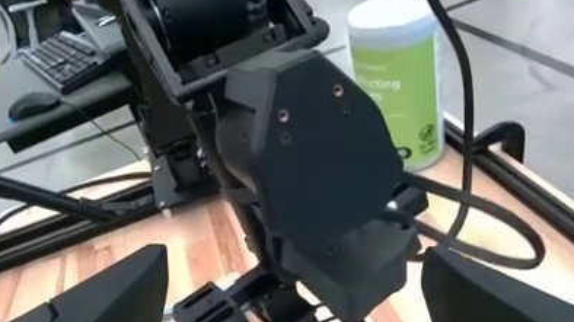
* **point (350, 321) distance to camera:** 238 mm
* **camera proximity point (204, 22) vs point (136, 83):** Point (204, 22)
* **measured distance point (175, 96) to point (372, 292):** 134 mm
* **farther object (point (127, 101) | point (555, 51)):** Point (555, 51)
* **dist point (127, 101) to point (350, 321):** 887 mm
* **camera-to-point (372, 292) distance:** 236 mm
